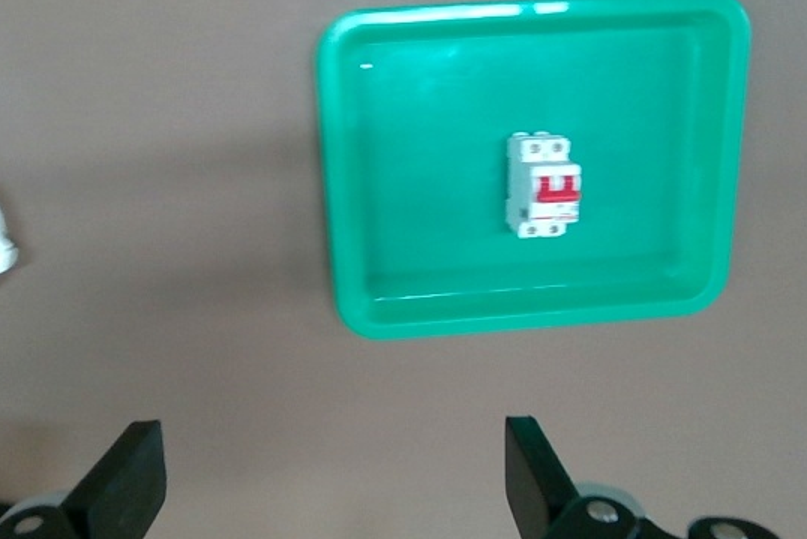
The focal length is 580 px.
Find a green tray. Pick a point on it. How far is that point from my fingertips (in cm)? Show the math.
Where the fingertips would meet: at (334, 428), depth ≈ 16.4 cm
Green tray: at (636, 75), depth ≈ 47.1 cm
Forward = object depth - fingertip depth = 47.1 - 16.4 = 30.7 cm
Right of the fingertips ≈ 22.6 cm
Down from the fingertips ≈ -17.5 cm
Distance = √(forward² + right² + down²) = √(30.7² + 22.6² + (-17.5)²) = 41.9 cm
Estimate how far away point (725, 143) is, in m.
0.46
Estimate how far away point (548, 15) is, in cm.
43.4
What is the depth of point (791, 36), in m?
0.47
